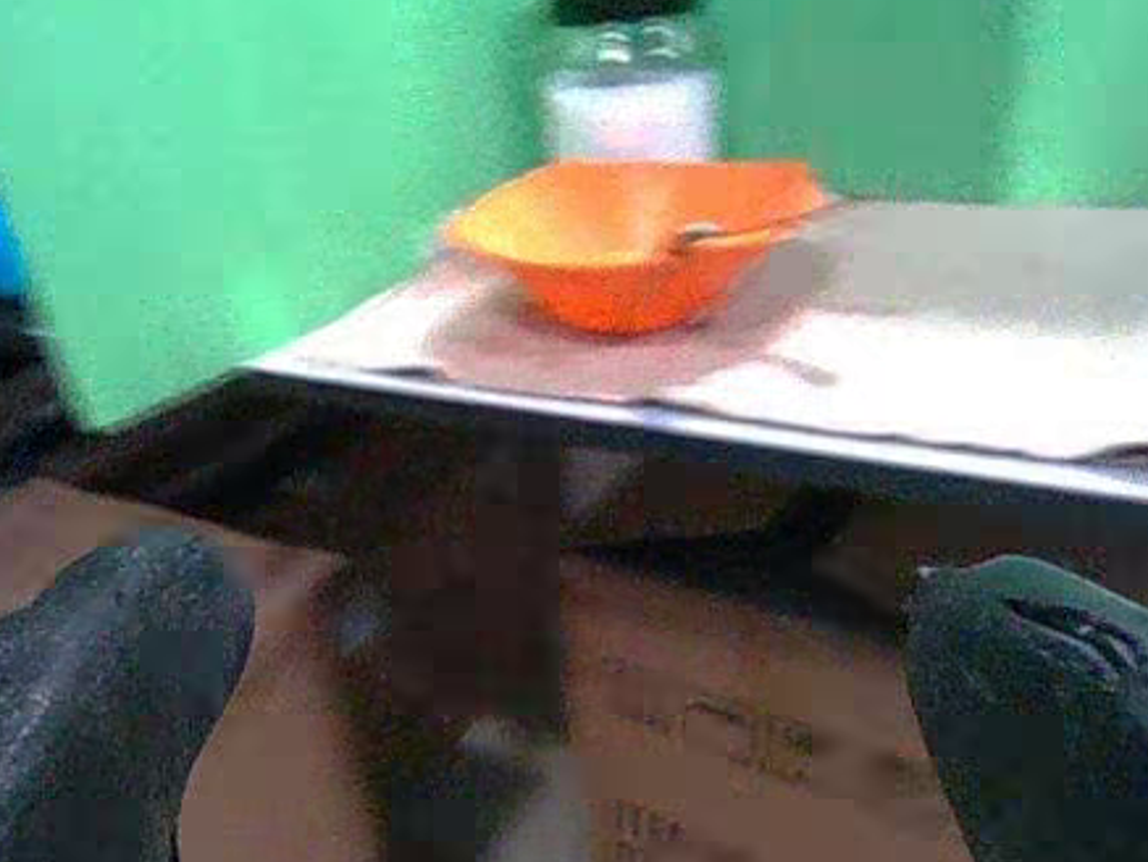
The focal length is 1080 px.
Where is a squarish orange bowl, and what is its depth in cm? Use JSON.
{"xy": [600, 208], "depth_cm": 62.6}
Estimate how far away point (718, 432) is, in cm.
44.9
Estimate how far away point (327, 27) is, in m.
0.57
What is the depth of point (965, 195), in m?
0.66
